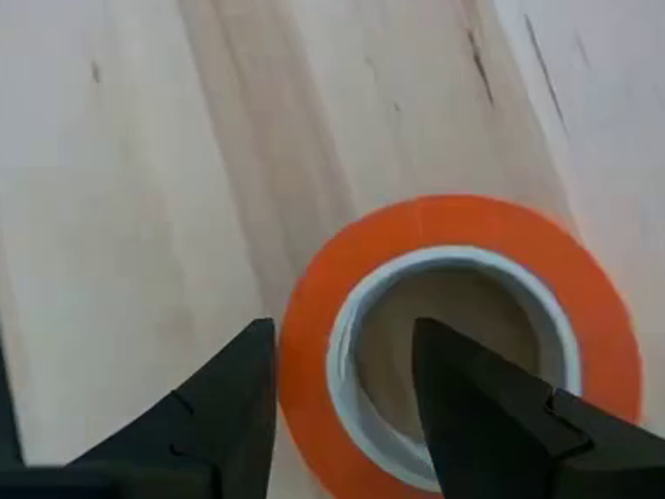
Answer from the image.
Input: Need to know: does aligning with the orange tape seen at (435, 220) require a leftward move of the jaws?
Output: No.
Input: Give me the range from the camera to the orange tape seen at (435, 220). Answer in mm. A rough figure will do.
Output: 106
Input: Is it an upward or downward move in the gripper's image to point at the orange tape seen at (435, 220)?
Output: up
